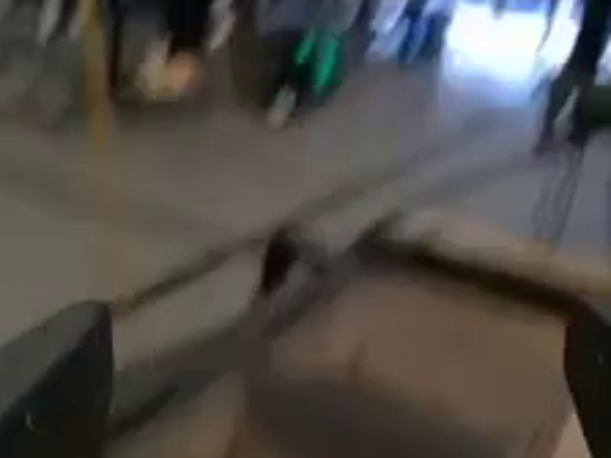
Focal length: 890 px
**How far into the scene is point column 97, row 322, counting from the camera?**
About 0.10 m.

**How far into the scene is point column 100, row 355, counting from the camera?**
About 0.10 m.

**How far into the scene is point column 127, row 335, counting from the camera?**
About 2.45 m.

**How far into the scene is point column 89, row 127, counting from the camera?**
About 4.35 m.

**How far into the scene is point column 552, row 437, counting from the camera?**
About 0.57 m.

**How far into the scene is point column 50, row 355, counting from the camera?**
About 0.09 m.

